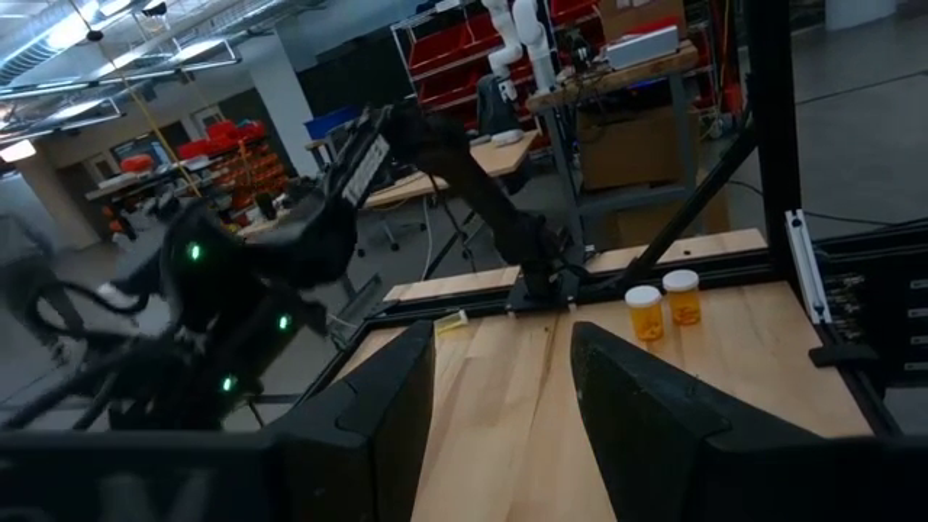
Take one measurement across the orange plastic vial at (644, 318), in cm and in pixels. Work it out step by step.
Real size ≈ 7.5 cm
Opposite edges: (641, 286), (647, 339)
Size in the image = √((647 - 641)² + (339 - 286)²) = 53 px
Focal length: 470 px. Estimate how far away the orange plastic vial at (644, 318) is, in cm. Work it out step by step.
Depth = focal length × real size / size in the image = 470 × 7.5 / 53 = 66.5 cm
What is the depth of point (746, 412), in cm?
6.5
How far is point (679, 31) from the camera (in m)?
2.17
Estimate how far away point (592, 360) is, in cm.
9.2
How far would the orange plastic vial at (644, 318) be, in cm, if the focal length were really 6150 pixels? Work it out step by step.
Depth = focal length × real size / size in the image = 6150 × 7.5 / 53 = 870.3 cm
